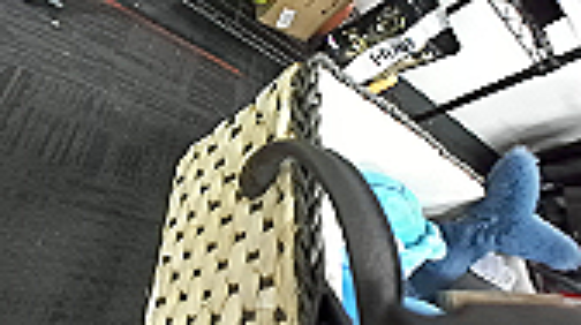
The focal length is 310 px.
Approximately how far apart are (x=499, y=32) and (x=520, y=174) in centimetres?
98.7

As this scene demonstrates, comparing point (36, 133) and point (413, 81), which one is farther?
point (413, 81)

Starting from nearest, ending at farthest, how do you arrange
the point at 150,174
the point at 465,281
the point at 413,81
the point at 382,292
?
the point at 382,292 < the point at 465,281 < the point at 150,174 < the point at 413,81

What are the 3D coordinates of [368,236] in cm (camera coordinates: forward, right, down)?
(8.5, 2.2, 1.8)

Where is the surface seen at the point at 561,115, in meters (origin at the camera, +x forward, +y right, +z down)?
(1.395, 1.247, -0.250)

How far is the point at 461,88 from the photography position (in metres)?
1.32

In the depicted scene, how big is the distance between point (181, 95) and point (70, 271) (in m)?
0.44

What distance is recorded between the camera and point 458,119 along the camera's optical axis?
1.50 metres

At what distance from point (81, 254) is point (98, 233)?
1.73 inches

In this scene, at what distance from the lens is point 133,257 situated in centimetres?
60.4

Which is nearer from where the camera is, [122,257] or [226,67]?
[122,257]

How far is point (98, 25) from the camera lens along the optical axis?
0.67 meters

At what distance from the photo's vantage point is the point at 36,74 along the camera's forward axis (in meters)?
0.58

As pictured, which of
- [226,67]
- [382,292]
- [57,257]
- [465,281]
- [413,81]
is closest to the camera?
[382,292]

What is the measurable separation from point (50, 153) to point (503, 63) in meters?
1.46

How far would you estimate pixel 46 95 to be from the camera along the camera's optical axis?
1.905ft

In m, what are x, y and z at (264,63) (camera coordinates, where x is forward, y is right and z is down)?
(0.963, -0.068, -0.333)

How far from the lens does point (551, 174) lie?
1340 mm

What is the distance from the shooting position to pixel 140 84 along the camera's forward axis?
698 millimetres

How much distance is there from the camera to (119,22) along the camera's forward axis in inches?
27.59

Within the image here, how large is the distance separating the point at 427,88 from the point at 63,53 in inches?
50.74

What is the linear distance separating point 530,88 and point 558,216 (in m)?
0.56

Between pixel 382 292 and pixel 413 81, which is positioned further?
pixel 413 81
